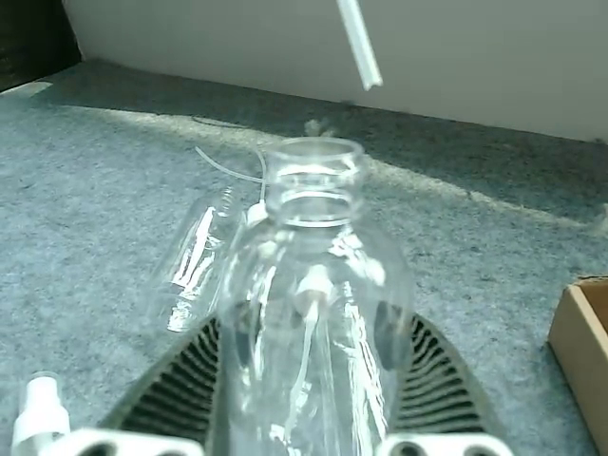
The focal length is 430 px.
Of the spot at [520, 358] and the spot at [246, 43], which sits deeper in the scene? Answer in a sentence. Comparing the spot at [246, 43] and the spot at [520, 358], the more distant object is the spot at [246, 43].
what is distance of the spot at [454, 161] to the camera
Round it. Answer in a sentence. Along the camera's viewing axis, the spot at [454, 161] is 37 cm out.
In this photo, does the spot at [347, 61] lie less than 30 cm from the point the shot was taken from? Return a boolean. false
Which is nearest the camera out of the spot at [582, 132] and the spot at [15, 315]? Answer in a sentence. For the spot at [582, 132] versus the spot at [15, 315], closer to the camera is the spot at [15, 315].
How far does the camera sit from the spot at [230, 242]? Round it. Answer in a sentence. From the lens, the spot at [230, 242] is about 30 cm away.
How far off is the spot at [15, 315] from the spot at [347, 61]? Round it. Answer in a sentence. The spot at [15, 315] lies at a distance from the spot at [347, 61] of about 37 cm.
